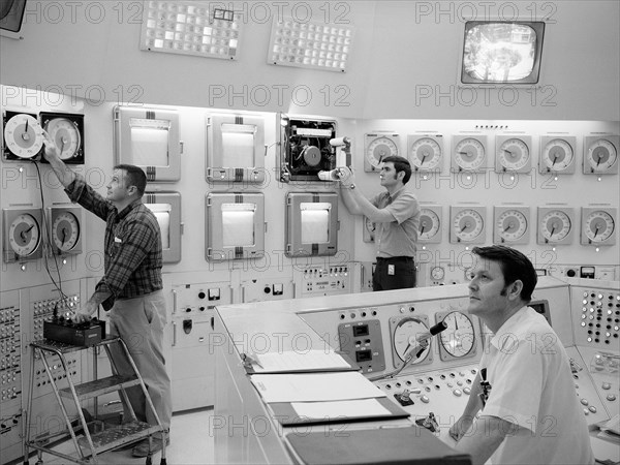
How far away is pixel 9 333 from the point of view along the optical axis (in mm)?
3420

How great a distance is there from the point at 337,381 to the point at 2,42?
2.81 m

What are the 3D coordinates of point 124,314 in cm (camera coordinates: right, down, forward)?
(-109, 48, 359)

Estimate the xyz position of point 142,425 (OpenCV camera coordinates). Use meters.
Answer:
(-0.96, 1.10, 3.50)

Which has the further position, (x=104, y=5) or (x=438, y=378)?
(x=104, y=5)

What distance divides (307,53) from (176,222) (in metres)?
1.51

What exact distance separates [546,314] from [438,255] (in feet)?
5.76

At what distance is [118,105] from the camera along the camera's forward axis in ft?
12.9

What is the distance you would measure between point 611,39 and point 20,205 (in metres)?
4.19

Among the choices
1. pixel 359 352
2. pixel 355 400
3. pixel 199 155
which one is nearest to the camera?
pixel 355 400

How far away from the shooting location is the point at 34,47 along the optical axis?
135 inches

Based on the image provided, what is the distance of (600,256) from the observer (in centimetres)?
492

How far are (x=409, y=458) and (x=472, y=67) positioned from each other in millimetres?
4016

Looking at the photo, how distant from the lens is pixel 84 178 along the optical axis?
3.82 metres

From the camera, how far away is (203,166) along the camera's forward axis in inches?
169

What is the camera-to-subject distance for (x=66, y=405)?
3.89 meters

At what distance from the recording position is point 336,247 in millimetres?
4746

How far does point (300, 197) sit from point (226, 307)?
202 centimetres

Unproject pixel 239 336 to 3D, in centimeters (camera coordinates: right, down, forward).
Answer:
(-24, 36, 211)

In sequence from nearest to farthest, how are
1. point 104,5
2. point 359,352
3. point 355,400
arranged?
point 355,400 → point 359,352 → point 104,5

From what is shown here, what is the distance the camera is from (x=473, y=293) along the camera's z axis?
6.90 feet

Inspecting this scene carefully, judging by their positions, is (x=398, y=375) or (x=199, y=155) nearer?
(x=398, y=375)

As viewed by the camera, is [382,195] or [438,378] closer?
[438,378]
